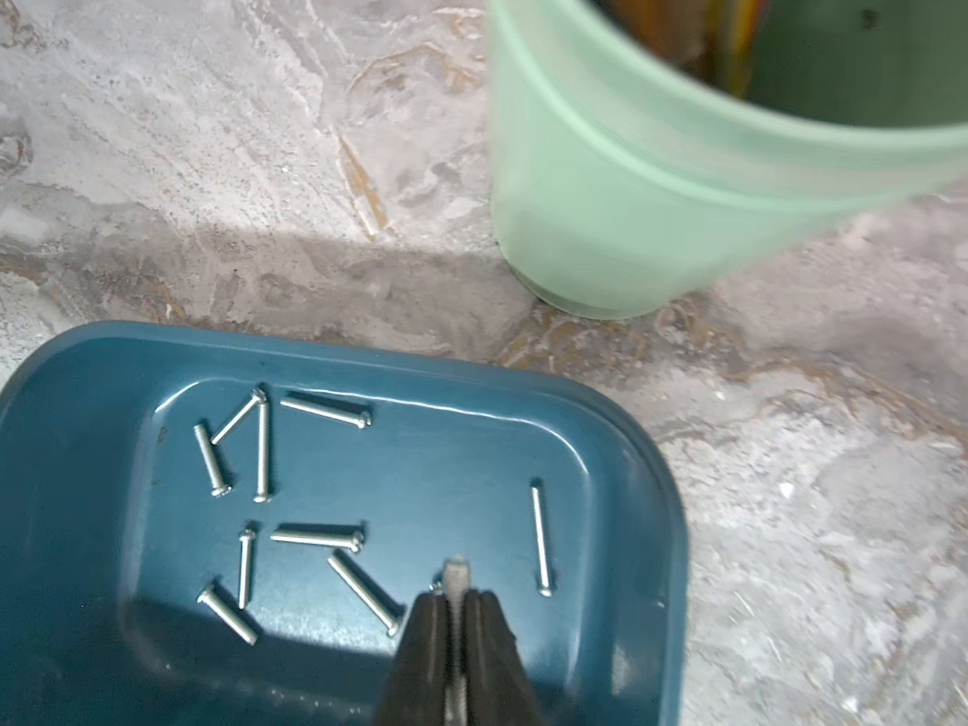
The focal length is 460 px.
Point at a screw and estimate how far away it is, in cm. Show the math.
Pixel: (221, 488)
Edges: (202, 422), (222, 494)
Apparent size = sqrt((222 - 202)**2 + (494 - 422)**2) = 75 px
Real size ~ 3.4 cm
Distance = focal length * real size / apparent size = 460 * 3.4 / 75 = 20.9 cm
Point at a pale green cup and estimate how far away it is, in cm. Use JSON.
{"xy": [709, 180], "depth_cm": 7.5}
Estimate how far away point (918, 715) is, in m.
0.194
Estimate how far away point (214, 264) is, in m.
0.236
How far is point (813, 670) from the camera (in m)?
0.198
